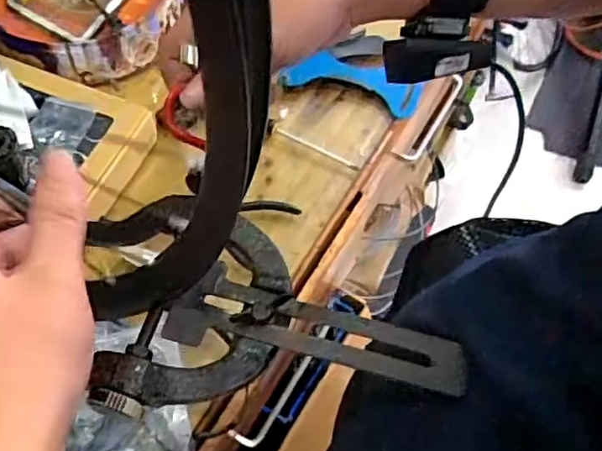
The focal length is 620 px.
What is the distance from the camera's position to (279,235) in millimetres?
765

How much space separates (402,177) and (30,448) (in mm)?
1166

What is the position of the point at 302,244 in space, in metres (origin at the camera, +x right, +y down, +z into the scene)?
(0.000, 0.024, 0.762)

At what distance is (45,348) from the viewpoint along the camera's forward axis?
0.218 metres

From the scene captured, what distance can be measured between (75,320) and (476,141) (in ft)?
5.778

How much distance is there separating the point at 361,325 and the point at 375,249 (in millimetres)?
878

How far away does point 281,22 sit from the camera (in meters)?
0.368

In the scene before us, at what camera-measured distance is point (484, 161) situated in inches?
75.34

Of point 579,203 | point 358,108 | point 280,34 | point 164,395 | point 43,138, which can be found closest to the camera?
point 164,395

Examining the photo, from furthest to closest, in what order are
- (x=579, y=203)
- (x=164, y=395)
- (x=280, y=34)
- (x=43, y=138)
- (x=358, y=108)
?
(x=579, y=203) > (x=358, y=108) > (x=43, y=138) > (x=280, y=34) > (x=164, y=395)

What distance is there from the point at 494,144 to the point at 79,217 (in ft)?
5.810

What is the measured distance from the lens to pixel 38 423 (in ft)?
0.682

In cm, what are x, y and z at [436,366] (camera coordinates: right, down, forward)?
(6.5, 6.9, 31.1)

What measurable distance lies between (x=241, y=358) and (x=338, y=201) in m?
0.507

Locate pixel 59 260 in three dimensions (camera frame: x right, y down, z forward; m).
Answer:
(-0.096, 0.014, 0.239)

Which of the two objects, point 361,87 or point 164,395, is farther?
point 361,87

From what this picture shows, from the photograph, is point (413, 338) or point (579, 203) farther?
point (579, 203)

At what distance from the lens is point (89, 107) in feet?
2.542

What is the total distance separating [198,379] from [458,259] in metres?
0.230

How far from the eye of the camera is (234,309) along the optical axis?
326mm

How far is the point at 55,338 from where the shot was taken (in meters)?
0.221

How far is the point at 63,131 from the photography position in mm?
748

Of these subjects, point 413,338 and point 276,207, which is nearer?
point 413,338
